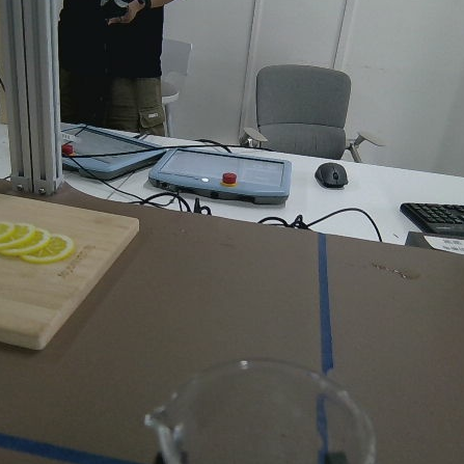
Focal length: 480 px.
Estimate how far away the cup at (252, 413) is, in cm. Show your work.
Physical size ≈ 16.3 cm
Edges: (149, 413), (364, 413)
Size in the image = 364 - 149 = 215 px
Distance from the camera = focal length * physical size / size in the image = 480 * 16.3 / 215 = 36.4 cm
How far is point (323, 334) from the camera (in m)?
0.46
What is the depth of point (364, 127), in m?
2.45
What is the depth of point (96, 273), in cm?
48.4
